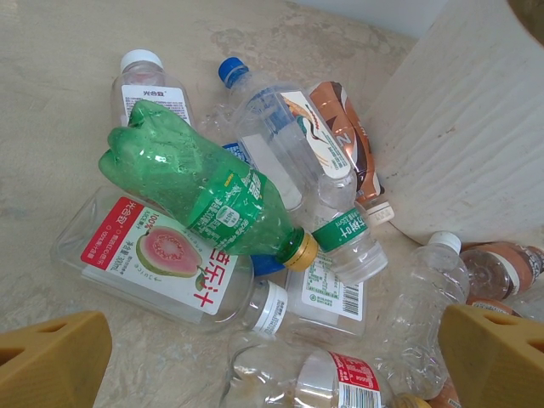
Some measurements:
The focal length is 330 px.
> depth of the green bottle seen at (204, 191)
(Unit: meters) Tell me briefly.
0.204 m from the camera.
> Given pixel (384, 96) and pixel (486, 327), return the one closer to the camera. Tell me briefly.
That's pixel (486, 327).
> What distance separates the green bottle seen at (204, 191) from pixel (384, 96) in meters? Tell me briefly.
0.258 m
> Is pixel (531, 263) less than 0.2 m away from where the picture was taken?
no
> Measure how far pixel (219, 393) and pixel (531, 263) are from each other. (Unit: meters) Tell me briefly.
Roughly 0.334 m.
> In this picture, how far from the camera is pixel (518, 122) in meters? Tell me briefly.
That's 0.241 m.
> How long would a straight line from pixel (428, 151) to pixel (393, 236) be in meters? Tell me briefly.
Estimated: 0.108 m.
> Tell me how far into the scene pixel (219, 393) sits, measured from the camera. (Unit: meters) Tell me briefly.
Roughly 0.233 m from the viewpoint.
